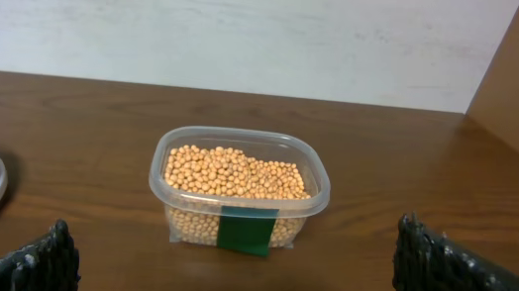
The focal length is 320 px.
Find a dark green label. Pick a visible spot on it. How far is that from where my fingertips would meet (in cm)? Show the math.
Where the fingertips would meet: at (229, 258), depth ≈ 9.5 cm
Dark green label: at (245, 232), depth ≈ 27.4 cm
Forward = object depth - fingertip depth = 27.4 - 9.5 = 17.9 cm
Right of the fingertips ≈ 1.3 cm
Down from the fingertips ≈ 4.3 cm
Straight-line distance = sqrt(forward^2 + right^2 + down^2) = sqrt(17.9^2 + 1.3^2 + 4.3^2) = 18.5 cm
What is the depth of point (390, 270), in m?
0.297
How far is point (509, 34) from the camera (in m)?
0.584
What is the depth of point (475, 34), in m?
0.591
